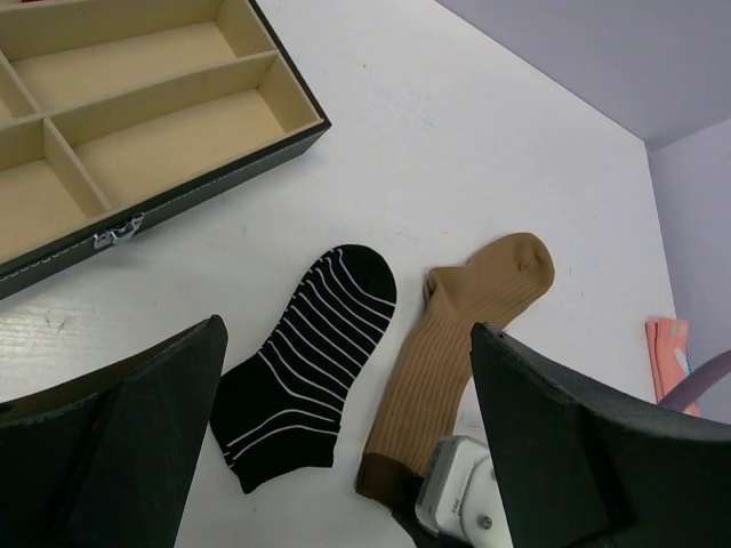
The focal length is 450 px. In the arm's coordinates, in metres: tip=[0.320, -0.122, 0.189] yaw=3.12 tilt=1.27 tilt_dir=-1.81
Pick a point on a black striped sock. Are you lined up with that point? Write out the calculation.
Black striped sock: at (278, 408)
Going straight down, the gripper lands at: (198, 373)
Gap right in the image ≈ 0.055 m
Gap up in the image ≈ -0.019 m
Image right, in the arm's axes = (cos(yaw), sin(yaw)) = (cos(3.12), sin(3.12)) = (-1.000, 0.022)
Image up, in the arm's axes = (-sin(yaw), cos(yaw)) = (-0.022, -1.000)
Move = gap right * image right + gap up * image up = 0.055 * (-1.000, 0.022) + (-0.019) * (-0.022, -1.000) = (-0.055, 0.020) m
New position = tip + move = (0.320, -0.122) + (-0.055, 0.020) = (0.265, -0.102) m
Length of the move = sqrt((-0.055)^2 + 0.020^2) = 0.059 m
Lined up (within 0.02 m)? 0.059 >= 0.02, so no
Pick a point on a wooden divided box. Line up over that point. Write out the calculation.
Wooden divided box: at (143, 107)
Going straight down, the gripper lands at: (198, 373)
Gap right in the image ≈ -0.063 m
Gap up in the image ≈ 0.160 m
Image right, in the arm's axes = (cos(yaw), sin(yaw)) = (cos(3.12), sin(3.12)) = (-1.000, 0.022)
Image up, in the arm's axes = (-sin(yaw), cos(yaw)) = (-0.022, -1.000)
Move = gap right * image right + gap up * image up = -0.063 * (-1.000, 0.022) + 0.160 * (-0.022, -1.000) = (0.059, -0.161) m
New position = tip + move = (0.320, -0.122) + (0.059, -0.161) = (0.379, -0.283) m
Length of the move = sqrt(0.059^2 + (-0.161)^2) = 0.171 m
Lined up already (within 0.02 m)? 0.171 >= 0.02, so no
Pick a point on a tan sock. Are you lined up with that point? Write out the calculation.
Tan sock: at (508, 273)
Going straight down, the gripper lands at: (198, 373)
Gap right in the image ≈ 0.298 m
Gap up in the image ≈ 0.125 m
Image right, in the arm's axes = (cos(yaw), sin(yaw)) = (cos(3.12), sin(3.12)) = (-1.000, 0.022)
Image up, in the arm's axes = (-sin(yaw), cos(yaw)) = (-0.022, -1.000)
Move = gap right * image right + gap up * image up = 0.298 * (-1.000, 0.022) + 0.125 * (-0.022, -1.000) = (-0.301, -0.118) m
New position = tip + move = (0.320, -0.122) + (-0.301, -0.118) = (0.019, -0.240) m
Length of the move = sqrt((-0.301)^2 + (-0.118)^2) = 0.323 m
Lined up (within 0.02 m)? 0.323 >= 0.02, so no
